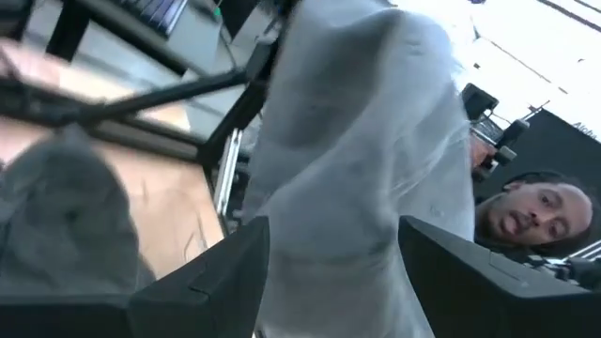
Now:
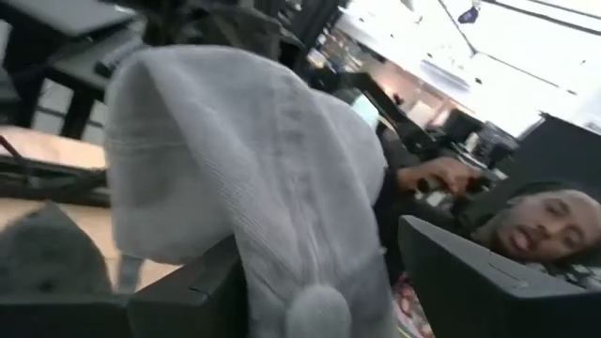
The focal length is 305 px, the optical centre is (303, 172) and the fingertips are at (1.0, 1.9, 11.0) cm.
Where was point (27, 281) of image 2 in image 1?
[53, 209]
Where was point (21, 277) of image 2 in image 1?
[46, 205]
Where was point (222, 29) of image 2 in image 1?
out of view
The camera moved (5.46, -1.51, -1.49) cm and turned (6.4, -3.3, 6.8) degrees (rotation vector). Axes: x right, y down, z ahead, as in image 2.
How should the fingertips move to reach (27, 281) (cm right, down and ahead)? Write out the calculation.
Same point in image 1: (53, 209)
Lens distortion: small
Corrected for the turn = (53, 209) rotated by (-6.4, 3.3, -6.8) degrees = (83, 270)
Shift in x = 83 - 27 = 56 px
Pixels from centre = 83 - 303 = -220 px
Depth = (focal length * move right - pixels from centre * move ahead) / shift = (305 * 5.46 - (-220) * (-1.49)) / 56 = (1665.3 - 327.8) / 56 = 1337.5 / 56 = 23.9 cm
Right of the camera ~ -21.9 cm
Down from the camera ~ 8.7 cm
From the fingertips = (right, down, depth) - fingertips = (-21.9, 8.7, 23.9) - (1.0, 1.9, 11.0) = (-22.9, 6.8, 12.9) cm
Would closing now pinch that exact spot? no
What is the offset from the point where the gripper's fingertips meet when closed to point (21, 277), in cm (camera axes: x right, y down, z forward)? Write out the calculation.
Same point in image 1: (46, 205)
Lens distortion: small
Corrected for the turn = (46, 205) rotated by (-6.4, 3.3, -6.8) degrees = (77, 266)
Shift in x = 77 - 21 = 56 px
Pixels from centre = 77 - 303 = -226 px
Depth = (focal length * move right - pixels from centre * move ahead) / shift = (305 * 5.46 - (-226) * (-1.49)) / 56 = (1665.3 - 336.74) / 56 = 1328.56 / 56 = 23.7 cm
Right of the camera ~ -22.2 cm
Down from the camera ~ 8.3 cm
From the fingertips = (right, down, depth) - fingertips = (-22.2, 8.3, 23.7) - (1.0, 1.9, 11.0) = (-23.2, 6.4, 12.7) cm
Would closing now pinch that exact spot? no
